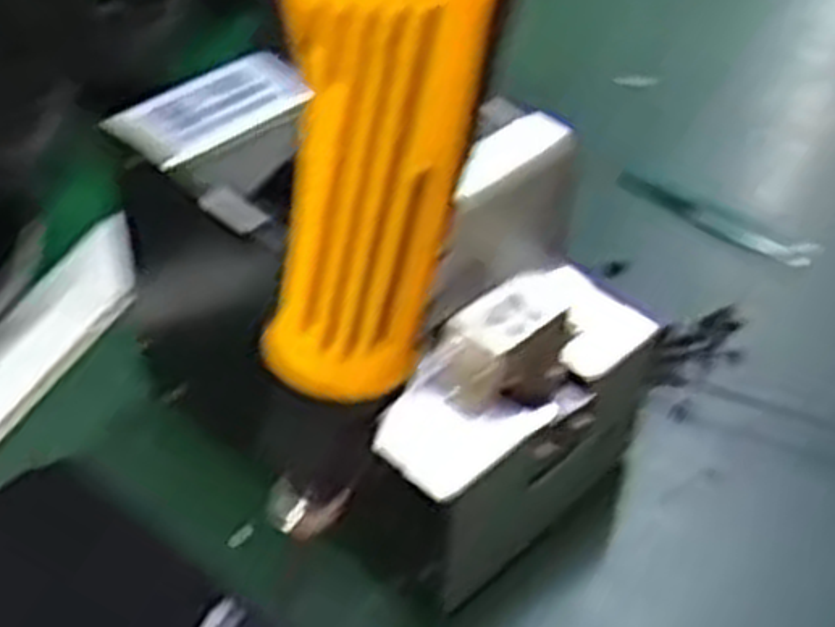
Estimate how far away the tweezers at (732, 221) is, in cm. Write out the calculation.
Edge pixels: (617, 180), (814, 261)
Physical size parallel to the image plane ~ 11.5 cm
Size in pixels = sqrt((814 - 617)**2 + (261 - 180)**2) = 213 px
Focal length ~ 1280 px
Depth = focal length * physical size / size in pixels = 1280 * 11.5 / 213 = 69.1 cm
